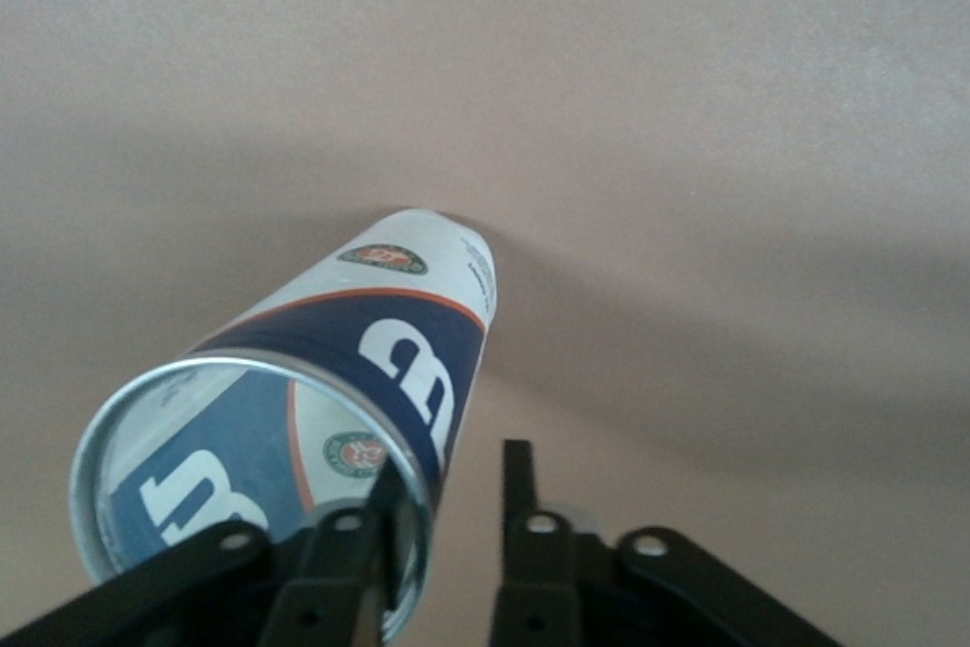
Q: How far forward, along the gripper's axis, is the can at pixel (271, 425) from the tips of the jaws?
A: I'd say 0.7 in.
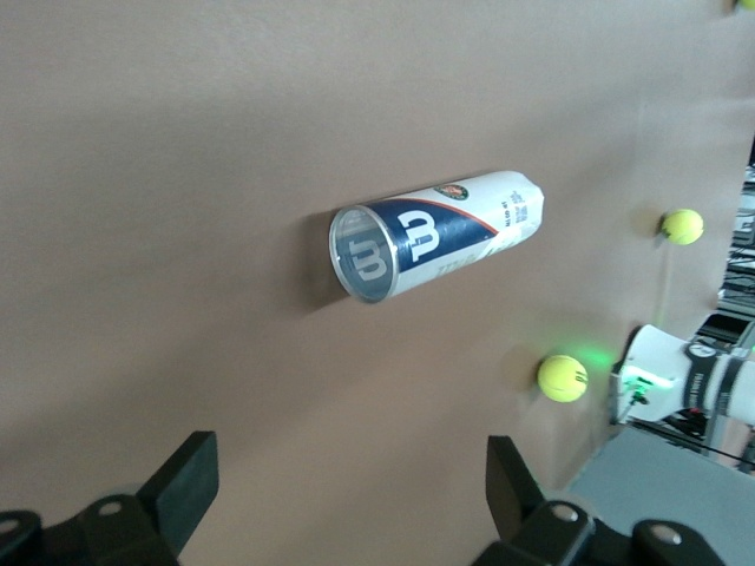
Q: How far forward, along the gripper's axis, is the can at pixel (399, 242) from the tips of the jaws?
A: I'd say 6.4 in.
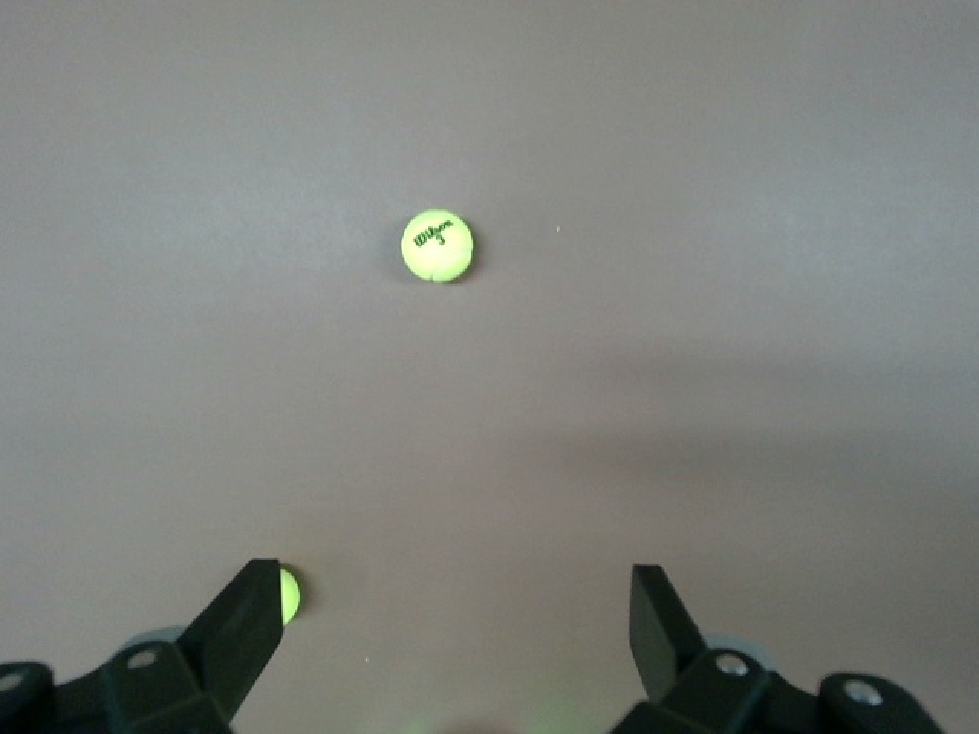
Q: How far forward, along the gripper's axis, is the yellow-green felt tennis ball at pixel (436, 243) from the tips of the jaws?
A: I'd say 15.9 in.
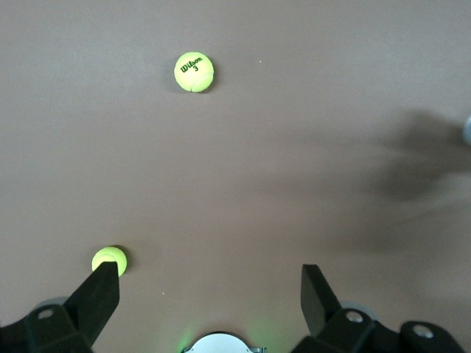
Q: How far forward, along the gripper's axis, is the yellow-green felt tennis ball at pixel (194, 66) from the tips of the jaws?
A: I'd say 14.9 in.
